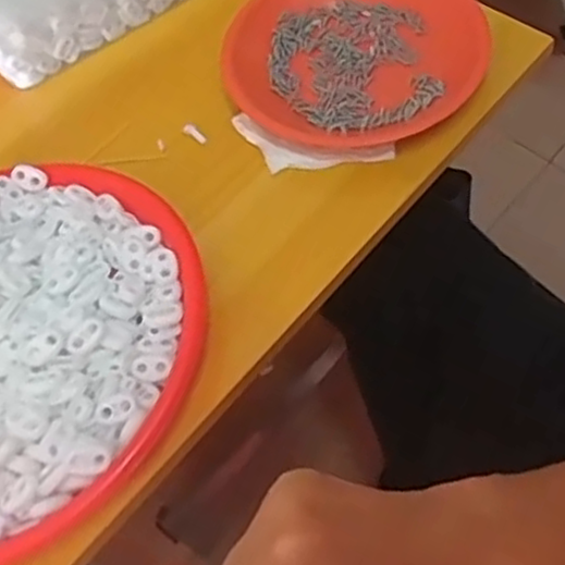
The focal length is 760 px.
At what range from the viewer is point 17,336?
1.502 feet

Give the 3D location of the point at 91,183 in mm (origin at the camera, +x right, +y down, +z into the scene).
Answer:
(-122, -69, 525)

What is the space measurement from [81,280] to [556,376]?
0.322 m

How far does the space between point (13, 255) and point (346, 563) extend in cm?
31.1

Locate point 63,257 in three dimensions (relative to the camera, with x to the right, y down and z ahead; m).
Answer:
(-0.127, -0.020, 0.490)

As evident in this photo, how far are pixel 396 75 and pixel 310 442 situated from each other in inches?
21.12

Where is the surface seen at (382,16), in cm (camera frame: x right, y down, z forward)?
(7.9, -21.2, 57.3)

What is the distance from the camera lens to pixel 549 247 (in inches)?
39.63

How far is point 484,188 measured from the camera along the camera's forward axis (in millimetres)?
1050

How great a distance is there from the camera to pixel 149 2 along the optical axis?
0.608 m

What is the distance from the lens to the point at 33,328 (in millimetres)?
461

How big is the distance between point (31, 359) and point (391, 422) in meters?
0.256

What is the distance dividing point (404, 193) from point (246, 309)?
128 millimetres

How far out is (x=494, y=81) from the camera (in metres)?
0.515

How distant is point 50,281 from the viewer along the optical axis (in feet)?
1.587

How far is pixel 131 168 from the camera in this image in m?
0.558

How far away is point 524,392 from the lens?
542mm
